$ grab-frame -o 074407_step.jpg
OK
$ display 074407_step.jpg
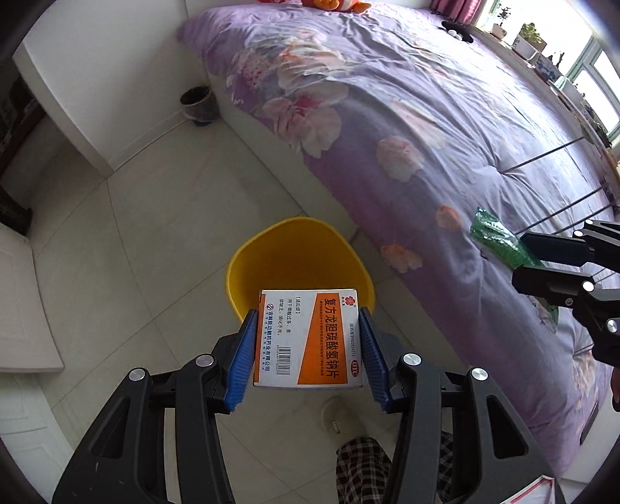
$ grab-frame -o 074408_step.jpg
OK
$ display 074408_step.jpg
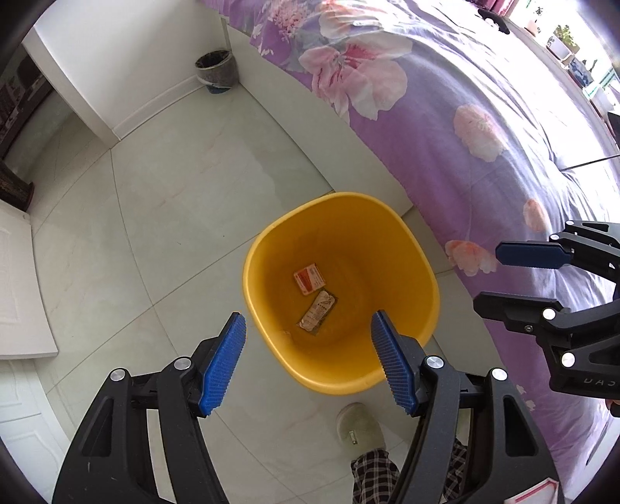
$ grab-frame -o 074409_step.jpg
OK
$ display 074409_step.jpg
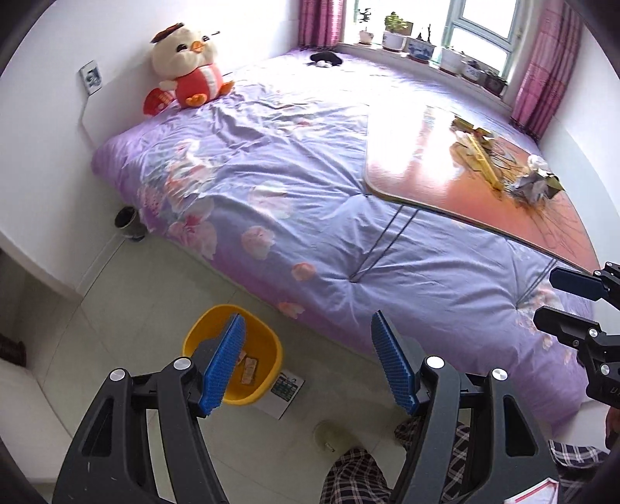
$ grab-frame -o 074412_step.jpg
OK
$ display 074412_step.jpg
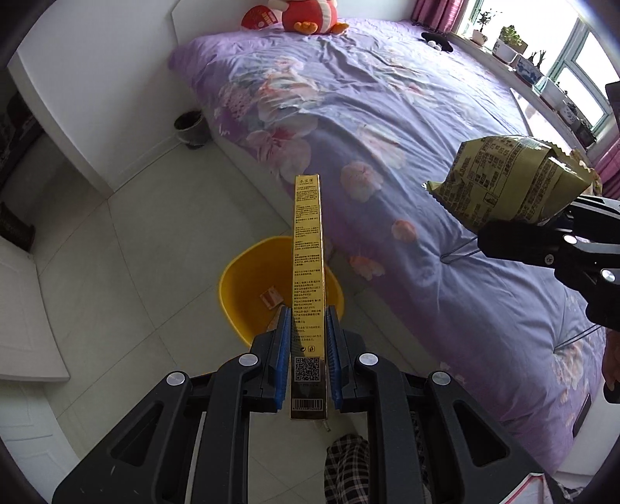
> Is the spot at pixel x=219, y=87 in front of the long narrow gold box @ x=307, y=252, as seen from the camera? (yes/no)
No.
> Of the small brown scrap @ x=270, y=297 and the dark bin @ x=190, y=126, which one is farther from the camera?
dark bin
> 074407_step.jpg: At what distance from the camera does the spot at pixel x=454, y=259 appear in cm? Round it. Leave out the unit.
30
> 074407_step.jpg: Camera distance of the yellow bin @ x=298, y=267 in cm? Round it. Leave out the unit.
59
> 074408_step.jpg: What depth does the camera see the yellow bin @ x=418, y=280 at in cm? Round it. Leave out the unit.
29
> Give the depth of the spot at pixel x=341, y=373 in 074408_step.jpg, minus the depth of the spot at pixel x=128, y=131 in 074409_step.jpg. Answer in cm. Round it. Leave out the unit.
-41
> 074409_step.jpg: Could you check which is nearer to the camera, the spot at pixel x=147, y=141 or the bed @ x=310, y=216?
bed @ x=310, y=216
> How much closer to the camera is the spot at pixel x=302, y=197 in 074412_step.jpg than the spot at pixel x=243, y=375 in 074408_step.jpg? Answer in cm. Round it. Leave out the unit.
41
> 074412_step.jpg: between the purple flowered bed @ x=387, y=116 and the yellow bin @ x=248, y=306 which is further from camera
yellow bin
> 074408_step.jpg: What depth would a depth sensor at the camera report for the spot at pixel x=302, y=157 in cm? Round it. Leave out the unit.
73
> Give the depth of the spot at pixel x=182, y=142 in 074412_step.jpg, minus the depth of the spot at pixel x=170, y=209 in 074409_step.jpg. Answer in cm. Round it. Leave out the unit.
46
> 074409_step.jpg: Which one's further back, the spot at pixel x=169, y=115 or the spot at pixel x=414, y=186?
spot at pixel x=169, y=115
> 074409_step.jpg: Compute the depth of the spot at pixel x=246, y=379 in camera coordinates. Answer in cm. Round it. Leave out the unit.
64
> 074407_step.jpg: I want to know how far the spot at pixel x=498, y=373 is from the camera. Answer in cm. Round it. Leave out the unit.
29
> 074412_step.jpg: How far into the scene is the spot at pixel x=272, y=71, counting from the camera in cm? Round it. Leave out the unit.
49
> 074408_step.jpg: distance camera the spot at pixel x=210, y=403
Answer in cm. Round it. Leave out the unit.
7
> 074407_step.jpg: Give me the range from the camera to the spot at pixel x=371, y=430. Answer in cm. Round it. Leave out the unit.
62
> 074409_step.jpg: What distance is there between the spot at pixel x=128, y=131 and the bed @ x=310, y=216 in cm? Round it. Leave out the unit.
90
